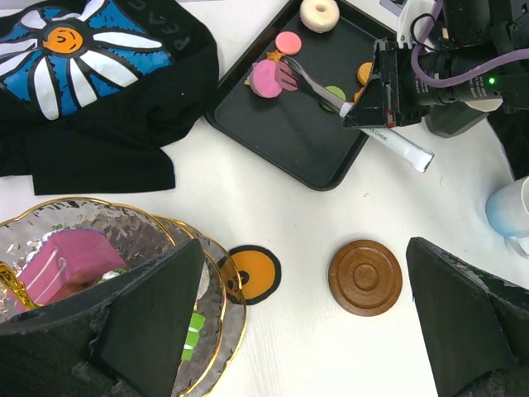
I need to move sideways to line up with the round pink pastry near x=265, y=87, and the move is 0.062 metres to the left.
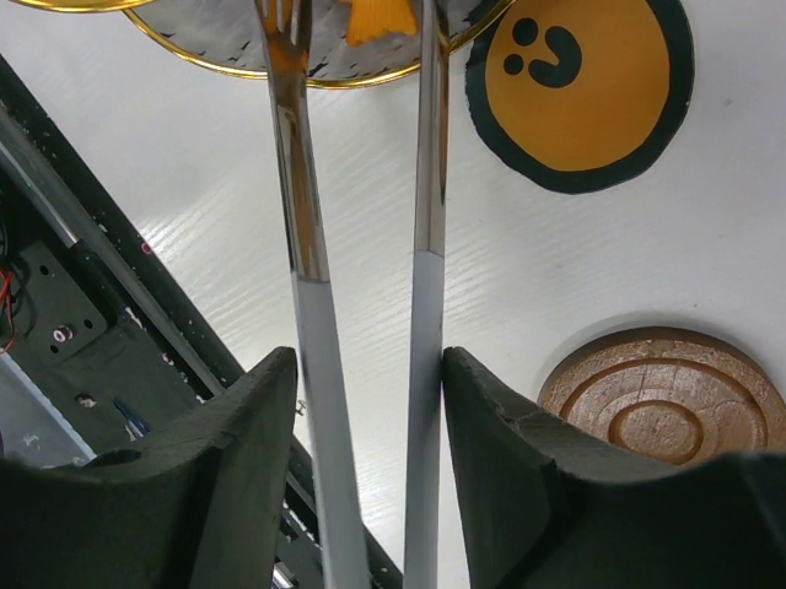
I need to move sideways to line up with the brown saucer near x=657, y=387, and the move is 0.130 metres to the right.
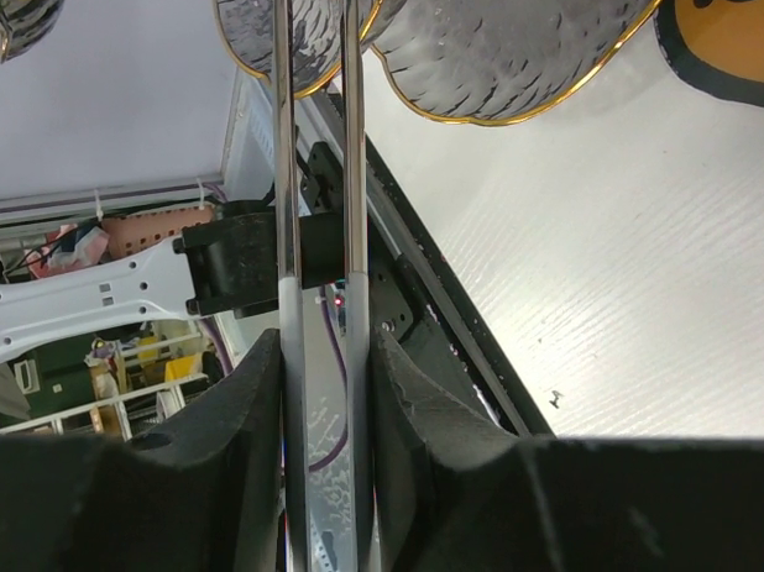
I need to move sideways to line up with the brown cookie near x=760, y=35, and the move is 0.158 metres to the right.
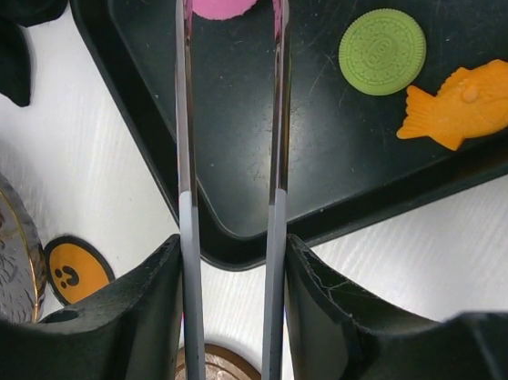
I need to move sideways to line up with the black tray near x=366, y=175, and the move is 0.079 metres to the right.
